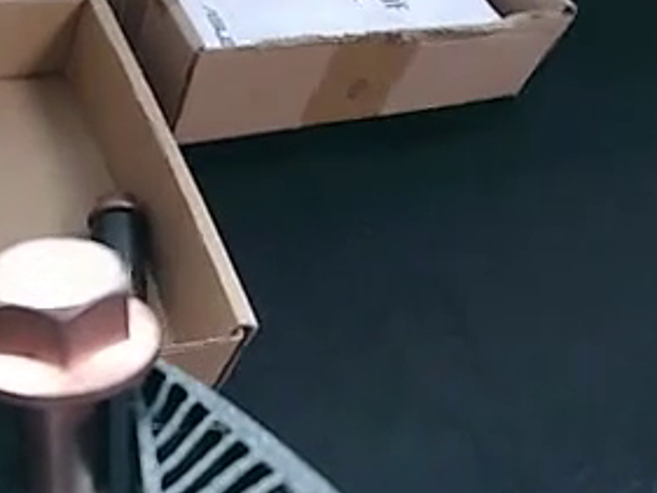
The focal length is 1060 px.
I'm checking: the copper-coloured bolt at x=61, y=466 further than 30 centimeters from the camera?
No.

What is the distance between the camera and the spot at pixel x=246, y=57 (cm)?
49.3 centimeters.

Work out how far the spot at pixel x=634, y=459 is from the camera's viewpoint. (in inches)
18.7 inches.

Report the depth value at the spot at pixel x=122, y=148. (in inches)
18.5 inches.

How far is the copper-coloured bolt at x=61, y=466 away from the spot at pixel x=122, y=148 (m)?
0.364 meters.

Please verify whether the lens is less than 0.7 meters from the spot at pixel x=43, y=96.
Yes.

